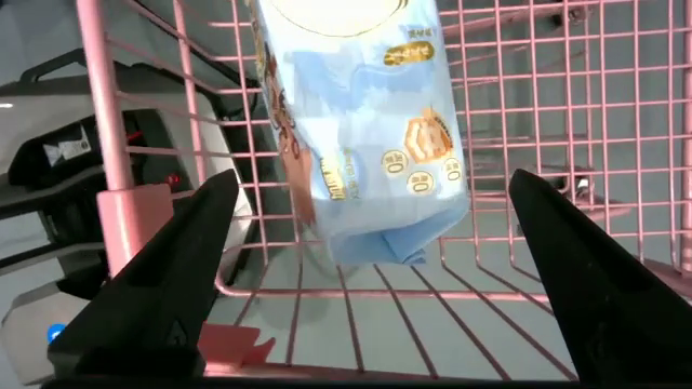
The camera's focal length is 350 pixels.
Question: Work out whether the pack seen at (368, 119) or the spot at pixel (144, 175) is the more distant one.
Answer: The spot at pixel (144, 175)

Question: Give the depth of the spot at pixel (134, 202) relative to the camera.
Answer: 15.7 cm

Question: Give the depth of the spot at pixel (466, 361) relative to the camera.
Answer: 85.9 cm

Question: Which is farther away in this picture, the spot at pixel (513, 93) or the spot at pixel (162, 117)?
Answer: The spot at pixel (513, 93)

